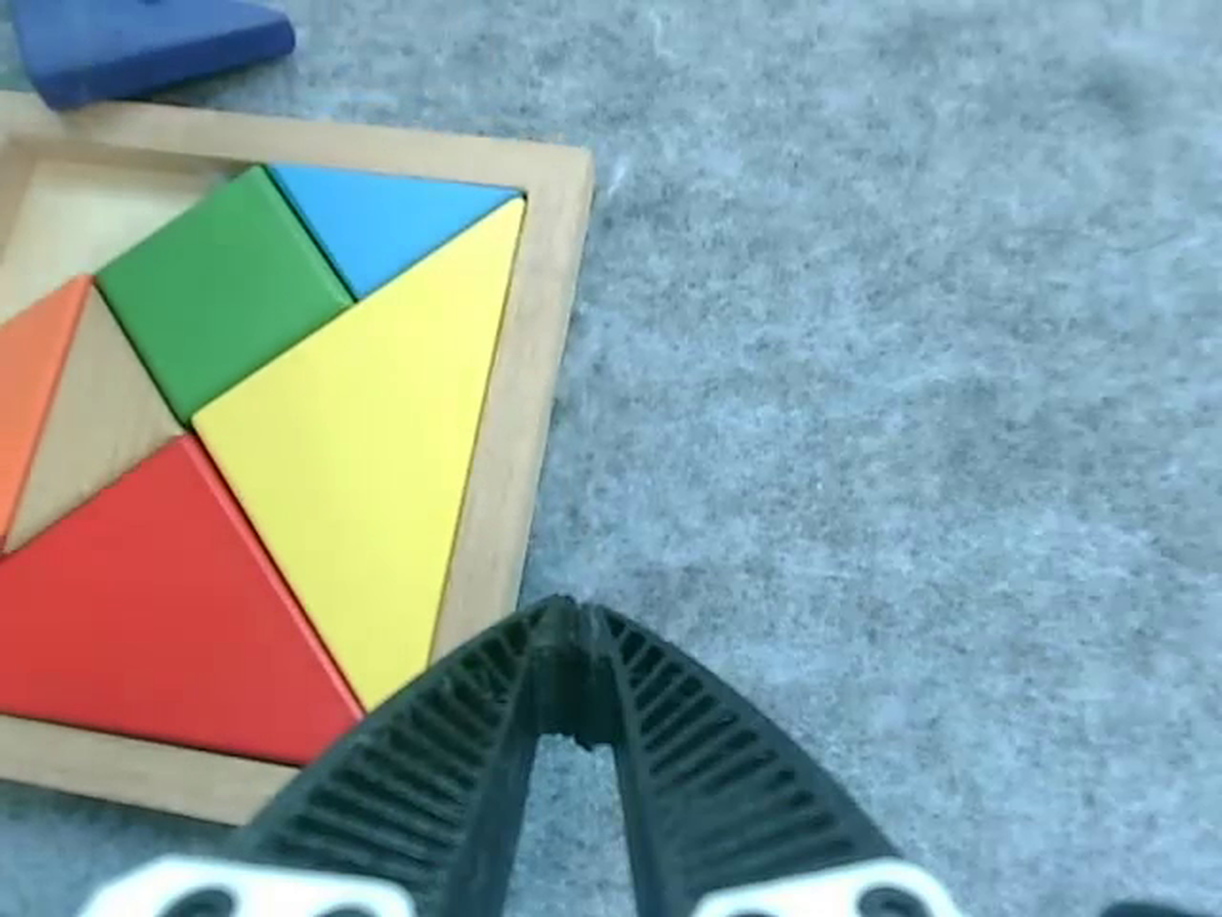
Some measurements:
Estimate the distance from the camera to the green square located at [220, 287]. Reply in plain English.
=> Measured from the camera, the green square located at [220, 287] is 5.8 inches away.
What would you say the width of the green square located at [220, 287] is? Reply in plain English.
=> Measured across, the green square located at [220, 287] comes to 1.4 inches.
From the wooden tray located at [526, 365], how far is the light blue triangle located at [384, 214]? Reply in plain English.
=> distance from the wooden tray located at [526, 365] to the light blue triangle located at [384, 214] is roughly 1.5 inches
